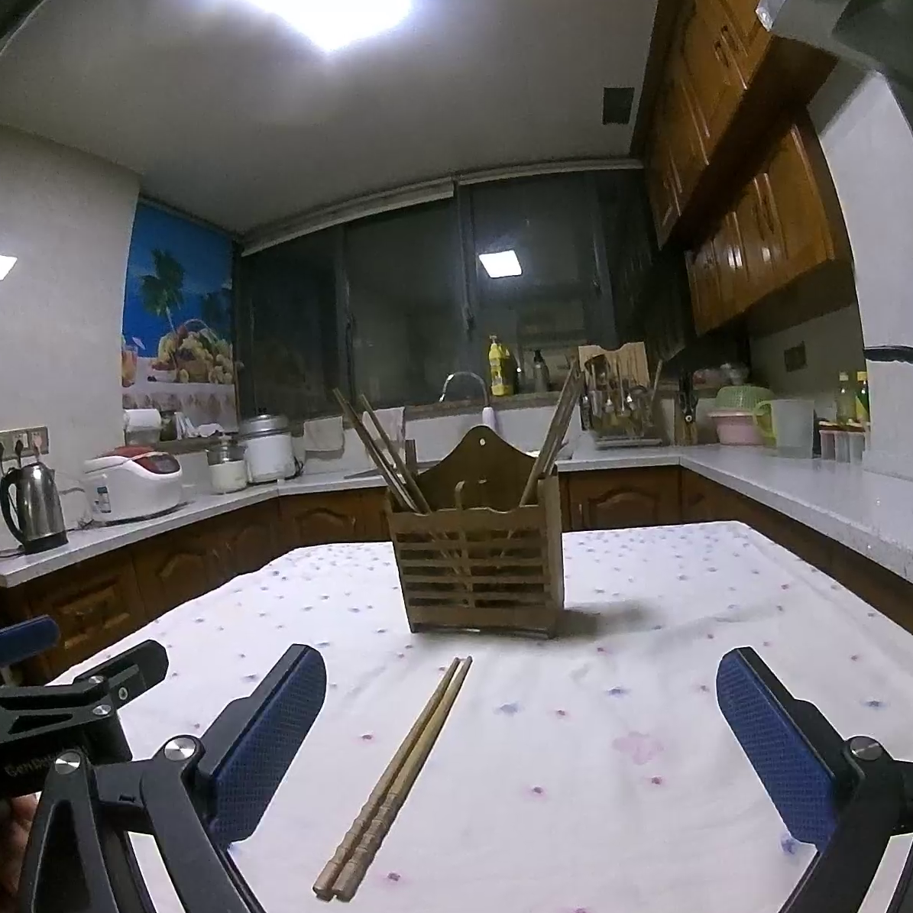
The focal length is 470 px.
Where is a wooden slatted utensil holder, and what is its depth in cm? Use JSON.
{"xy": [480, 561], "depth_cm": 40.4}
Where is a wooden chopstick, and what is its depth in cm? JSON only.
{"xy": [357, 865], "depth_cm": 16.1}
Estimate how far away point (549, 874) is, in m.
0.157
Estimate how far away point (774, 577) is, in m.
0.451
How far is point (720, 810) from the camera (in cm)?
17.7
